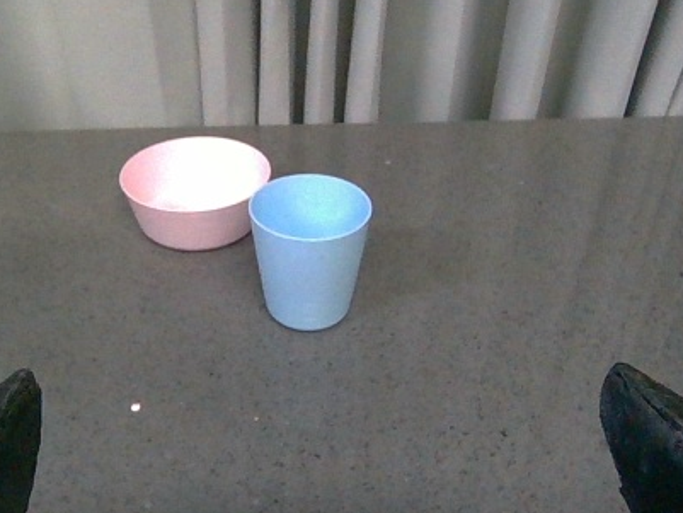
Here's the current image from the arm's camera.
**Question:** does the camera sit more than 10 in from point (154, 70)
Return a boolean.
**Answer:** true

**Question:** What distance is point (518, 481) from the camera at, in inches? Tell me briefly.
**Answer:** Point (518, 481) appears at a camera distance of 14.4 in.

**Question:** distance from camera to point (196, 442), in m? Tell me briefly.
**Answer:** The camera is separated from point (196, 442) by 0.371 m.

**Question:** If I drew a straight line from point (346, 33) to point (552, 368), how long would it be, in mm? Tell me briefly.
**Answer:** Point (552, 368) lies at a distance from point (346, 33) of about 397 mm.

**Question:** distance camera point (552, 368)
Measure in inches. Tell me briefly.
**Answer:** The range from the camera to point (552, 368) is 17.2 in.

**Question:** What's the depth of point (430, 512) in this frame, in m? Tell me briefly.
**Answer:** In this image, the depth of point (430, 512) is roughly 0.348 m.

